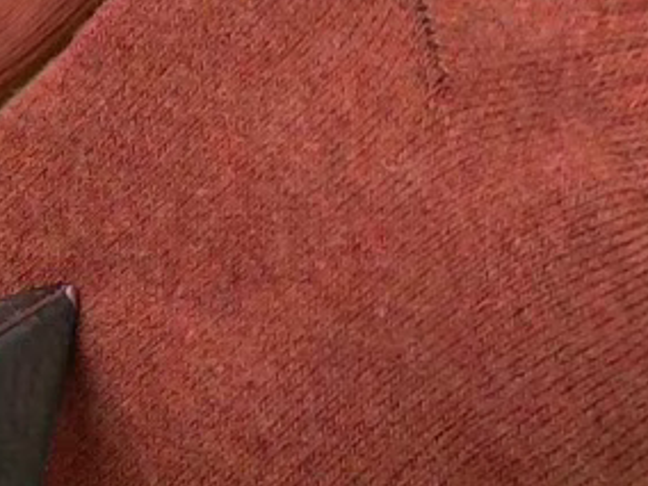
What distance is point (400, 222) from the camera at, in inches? Estimated at 4.0 in.
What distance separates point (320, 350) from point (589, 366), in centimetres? Around 3.0 cm.
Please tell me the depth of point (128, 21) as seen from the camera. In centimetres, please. Roughly 10.5 cm.
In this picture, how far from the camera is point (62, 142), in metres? Close to 0.103 m.
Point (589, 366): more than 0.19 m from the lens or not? No.
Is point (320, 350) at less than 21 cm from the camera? Yes.
